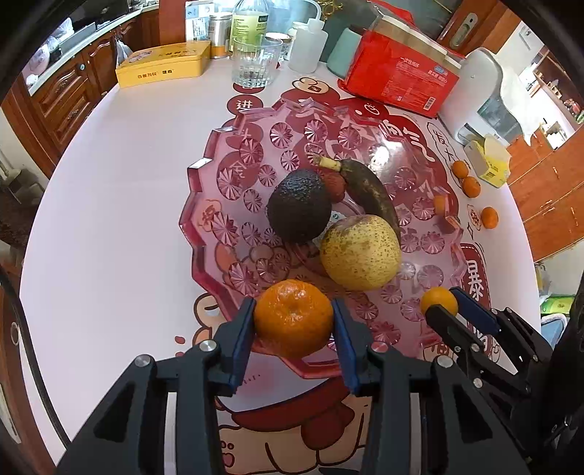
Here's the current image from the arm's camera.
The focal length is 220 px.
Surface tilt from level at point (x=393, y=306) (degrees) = 42
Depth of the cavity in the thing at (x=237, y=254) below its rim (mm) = 67
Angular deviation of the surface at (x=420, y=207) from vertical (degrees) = 44
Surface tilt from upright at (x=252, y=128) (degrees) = 43
